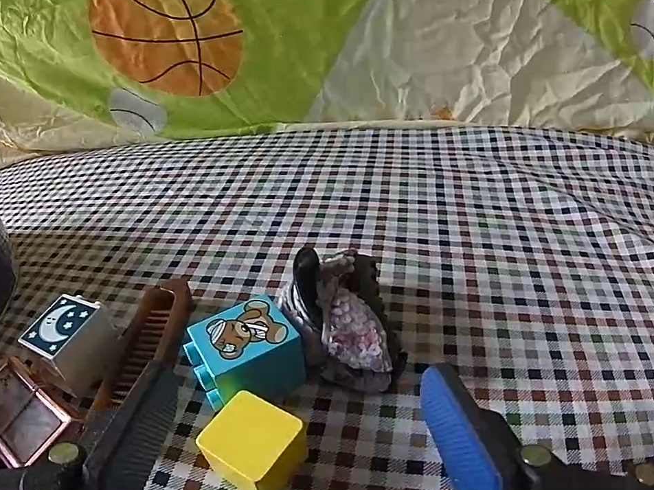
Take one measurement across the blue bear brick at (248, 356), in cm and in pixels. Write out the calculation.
Real size ~ 4.4 cm
Edges: (197, 378), (299, 335)
Size in pixels = sqrt((299 - 197)**2 + (378 - 335)**2) = 111 px
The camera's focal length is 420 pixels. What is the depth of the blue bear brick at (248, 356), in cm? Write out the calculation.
Depth = focal length * real size / size in pixels = 420 * 4.4 / 111 = 16.6 cm
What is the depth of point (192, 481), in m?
0.14
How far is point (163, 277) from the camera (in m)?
0.25
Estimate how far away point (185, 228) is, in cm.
29.3
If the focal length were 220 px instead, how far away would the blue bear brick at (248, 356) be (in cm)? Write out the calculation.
Depth = focal length * real size / size in pixels = 220 * 4.4 / 111 = 8.7 cm
